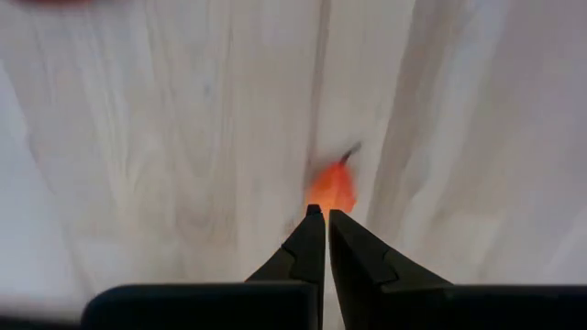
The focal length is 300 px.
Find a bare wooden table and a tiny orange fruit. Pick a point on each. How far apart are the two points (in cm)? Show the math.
Bare wooden table: at (165, 137), depth ≈ 19.9 cm
Tiny orange fruit: at (332, 187), depth ≈ 20.7 cm
Offset across the image ≈ 11.8 cm
Depth offset = 20.7 - 19.9 = 0.8 cm
Distance = √(offset across the image² + depth offset²) = √(11.8² + 0.8²) = 11.8 cm
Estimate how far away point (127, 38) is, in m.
0.17
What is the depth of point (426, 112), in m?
0.18
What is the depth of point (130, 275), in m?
0.28
